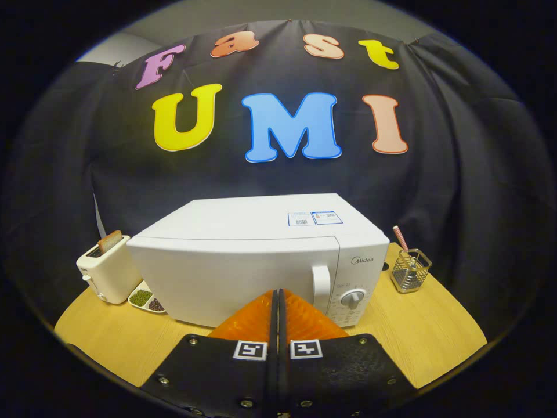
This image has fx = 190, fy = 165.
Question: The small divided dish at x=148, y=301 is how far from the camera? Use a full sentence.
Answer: The camera is separated from the small divided dish at x=148, y=301 by 36.4 centimeters.

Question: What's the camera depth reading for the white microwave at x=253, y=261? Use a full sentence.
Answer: In this image, the depth of the white microwave at x=253, y=261 is roughly 22.7 centimeters.

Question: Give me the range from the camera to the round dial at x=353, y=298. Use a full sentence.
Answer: The distance between the lens and the round dial at x=353, y=298 is 24.0 centimeters.

